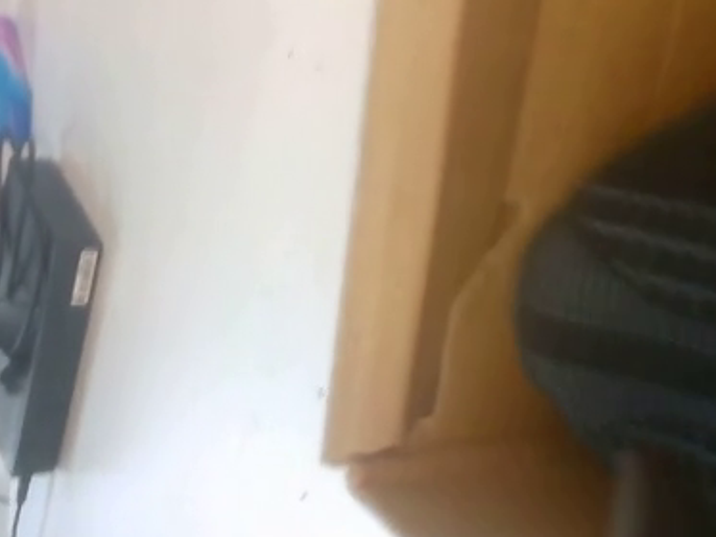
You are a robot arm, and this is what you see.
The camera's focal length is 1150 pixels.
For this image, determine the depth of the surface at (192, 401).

24.4 inches

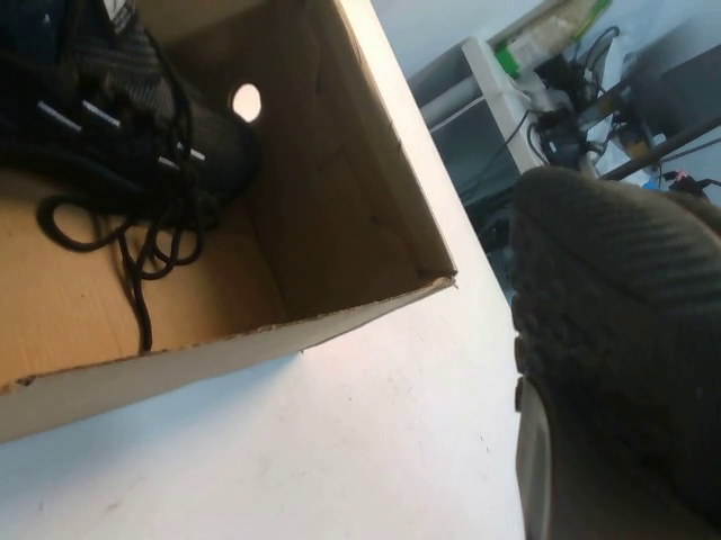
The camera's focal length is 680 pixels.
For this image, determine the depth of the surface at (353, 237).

16.9 inches

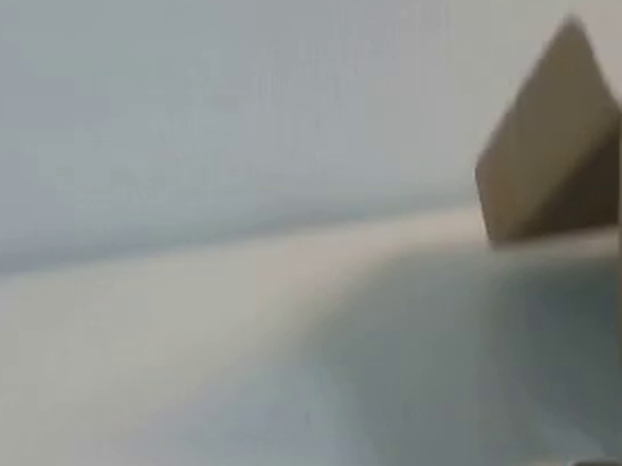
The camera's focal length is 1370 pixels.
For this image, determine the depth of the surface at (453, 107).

31.6 inches

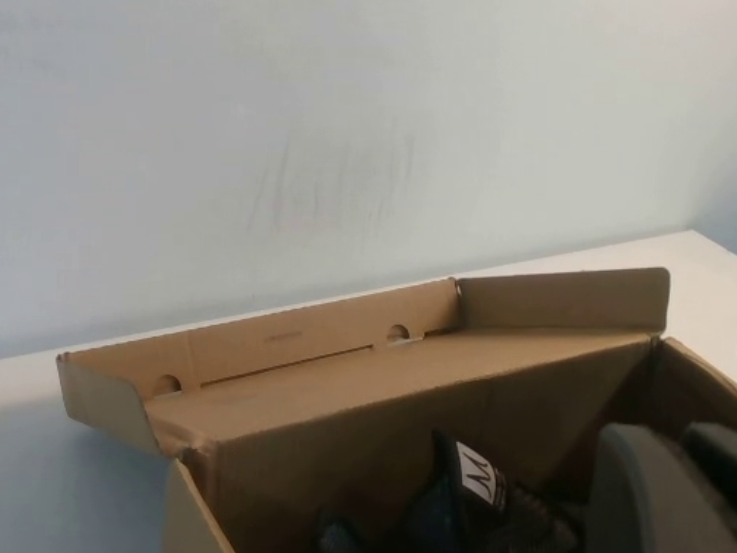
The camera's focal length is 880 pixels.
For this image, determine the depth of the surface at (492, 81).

29.4 inches

